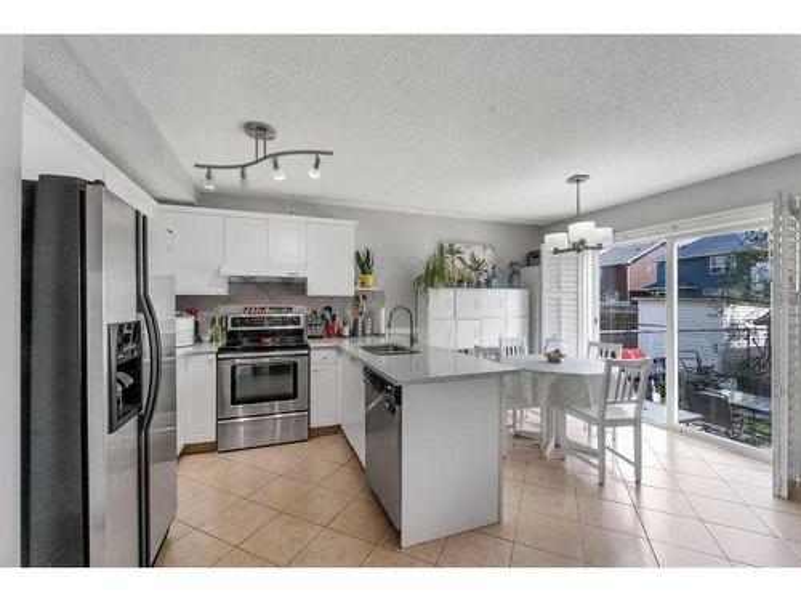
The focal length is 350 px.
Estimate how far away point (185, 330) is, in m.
3.180
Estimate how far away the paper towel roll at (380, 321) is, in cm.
423.0
